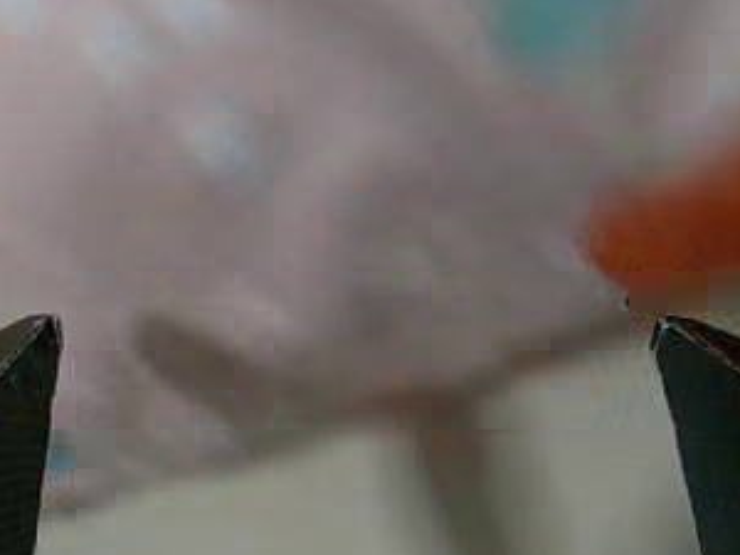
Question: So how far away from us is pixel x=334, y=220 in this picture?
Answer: 13 cm.

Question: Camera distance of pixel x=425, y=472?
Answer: 21 cm.

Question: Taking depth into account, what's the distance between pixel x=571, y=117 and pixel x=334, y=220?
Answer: 3 cm.

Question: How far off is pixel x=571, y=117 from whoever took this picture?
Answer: 11 cm.

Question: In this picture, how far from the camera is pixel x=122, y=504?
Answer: 23 cm.

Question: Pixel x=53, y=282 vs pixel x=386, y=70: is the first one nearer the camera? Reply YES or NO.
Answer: NO.

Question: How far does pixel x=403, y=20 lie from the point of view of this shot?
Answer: 10 cm.

